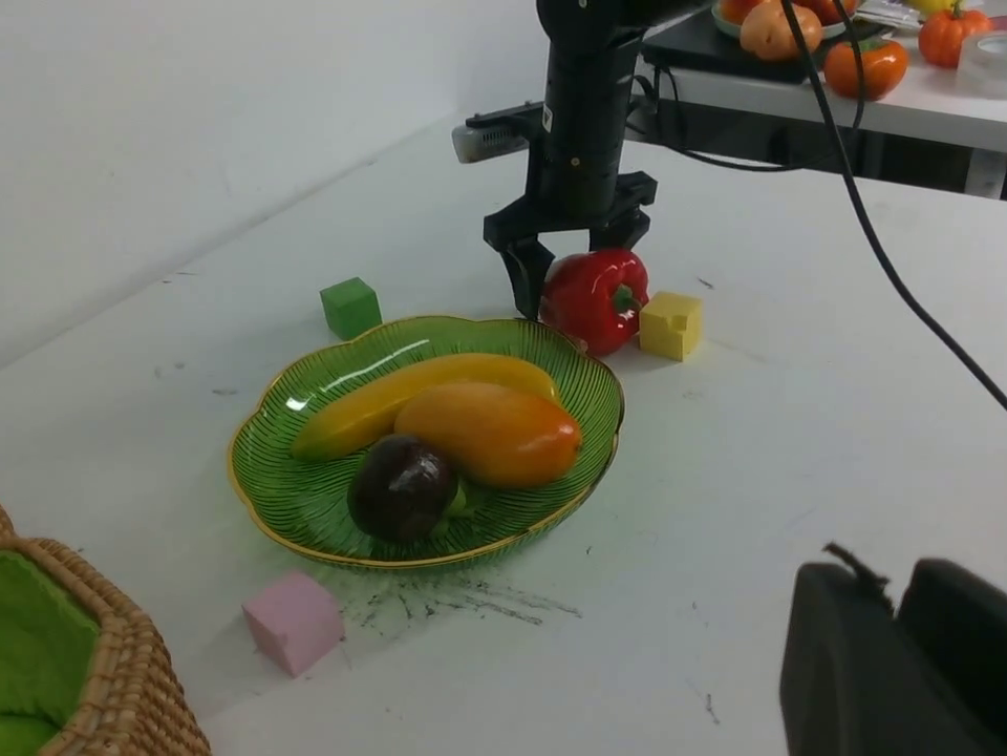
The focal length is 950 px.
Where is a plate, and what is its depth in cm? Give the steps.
Position in the image: (293, 491)
Edge pixels: (231, 443), (617, 443)
Apparent span = 617 - 231 = 386 px
True span ≈ 23.3 cm
Distance from the camera = focal length × true span / apparent span = 950 × 23.3 / 386 = 57.3 cm
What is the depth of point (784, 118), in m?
1.06
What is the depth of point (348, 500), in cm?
51.7
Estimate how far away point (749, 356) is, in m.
0.65
